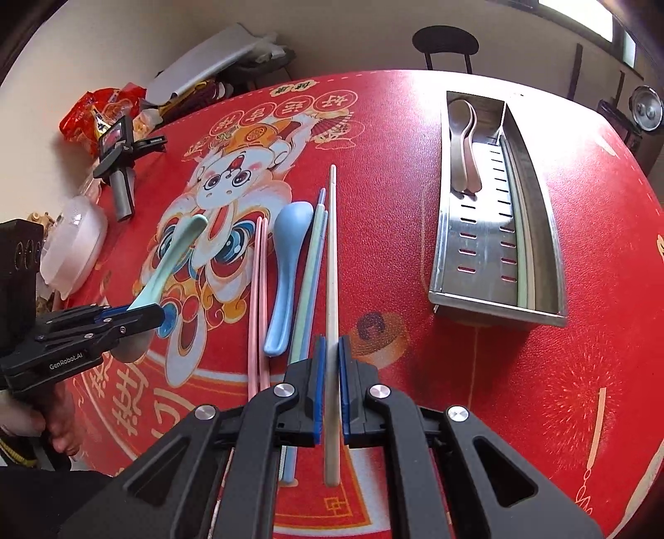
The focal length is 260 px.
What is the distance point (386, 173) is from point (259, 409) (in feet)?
0.787

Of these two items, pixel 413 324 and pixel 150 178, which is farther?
pixel 150 178

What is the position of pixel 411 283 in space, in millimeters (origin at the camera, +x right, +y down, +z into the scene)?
(62, 6, 186)

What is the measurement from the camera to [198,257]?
254mm

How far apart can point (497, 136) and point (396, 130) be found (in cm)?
13.4

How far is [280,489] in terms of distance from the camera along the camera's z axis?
0.137m

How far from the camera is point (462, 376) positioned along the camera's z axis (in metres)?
0.147

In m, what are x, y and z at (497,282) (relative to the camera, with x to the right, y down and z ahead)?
(0.129, 0.005, 0.167)

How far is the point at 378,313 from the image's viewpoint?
0.598ft

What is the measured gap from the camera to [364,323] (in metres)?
0.181

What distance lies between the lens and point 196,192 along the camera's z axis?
31.3 cm

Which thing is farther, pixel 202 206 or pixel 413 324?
pixel 202 206

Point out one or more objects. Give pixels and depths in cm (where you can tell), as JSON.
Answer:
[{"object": "steel utensil tray", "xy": [551, 257]}, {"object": "red printed mat", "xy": [456, 372], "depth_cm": 14.9}, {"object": "chair", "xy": [445, 45]}, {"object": "stand", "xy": [115, 166]}, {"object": "white lidded container", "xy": [71, 245]}, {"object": "blue spoon", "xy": [286, 274], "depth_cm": 20.5}]

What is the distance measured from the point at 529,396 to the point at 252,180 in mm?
352

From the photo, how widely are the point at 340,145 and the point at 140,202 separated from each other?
1.236ft

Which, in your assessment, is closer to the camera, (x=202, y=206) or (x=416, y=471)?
(x=416, y=471)

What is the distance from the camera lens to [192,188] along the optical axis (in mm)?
322

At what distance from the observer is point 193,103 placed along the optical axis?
2.021 ft
